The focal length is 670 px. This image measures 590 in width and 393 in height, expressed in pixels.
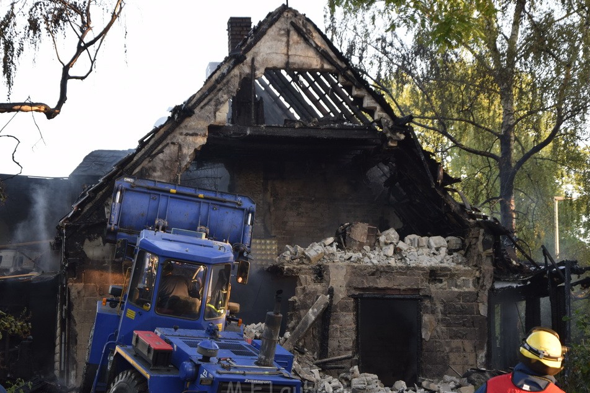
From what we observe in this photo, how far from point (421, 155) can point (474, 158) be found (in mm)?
13427

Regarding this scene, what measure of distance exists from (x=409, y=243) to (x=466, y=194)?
9.92 metres

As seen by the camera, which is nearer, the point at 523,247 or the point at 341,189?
the point at 341,189

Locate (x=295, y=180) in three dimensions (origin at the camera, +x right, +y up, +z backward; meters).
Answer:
(0.02, 0.43, -17.58)

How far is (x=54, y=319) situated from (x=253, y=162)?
241 inches

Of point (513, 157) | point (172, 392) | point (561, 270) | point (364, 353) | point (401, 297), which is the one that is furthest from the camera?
point (513, 157)

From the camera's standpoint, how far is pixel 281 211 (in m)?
17.4

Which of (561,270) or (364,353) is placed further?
(364,353)

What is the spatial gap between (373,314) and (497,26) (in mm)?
8960

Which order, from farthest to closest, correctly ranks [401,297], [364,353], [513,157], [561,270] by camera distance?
[513,157] → [364,353] → [401,297] → [561,270]

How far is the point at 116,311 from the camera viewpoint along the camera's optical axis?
31.1ft

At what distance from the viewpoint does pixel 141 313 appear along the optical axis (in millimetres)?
8425

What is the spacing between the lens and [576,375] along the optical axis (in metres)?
8.33

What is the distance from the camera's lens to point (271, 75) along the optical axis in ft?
58.1

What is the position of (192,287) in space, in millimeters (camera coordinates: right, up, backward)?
(-1290, -1145, -8486)

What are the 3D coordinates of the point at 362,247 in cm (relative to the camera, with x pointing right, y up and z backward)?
(142, -107, -1423)

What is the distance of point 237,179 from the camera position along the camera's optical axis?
17.3 meters

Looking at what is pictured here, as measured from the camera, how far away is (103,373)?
8.93 meters

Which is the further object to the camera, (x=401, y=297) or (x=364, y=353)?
(x=364, y=353)

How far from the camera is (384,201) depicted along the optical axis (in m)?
17.6

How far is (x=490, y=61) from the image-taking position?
19.9m

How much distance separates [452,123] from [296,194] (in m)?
7.15

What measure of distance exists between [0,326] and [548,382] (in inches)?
327
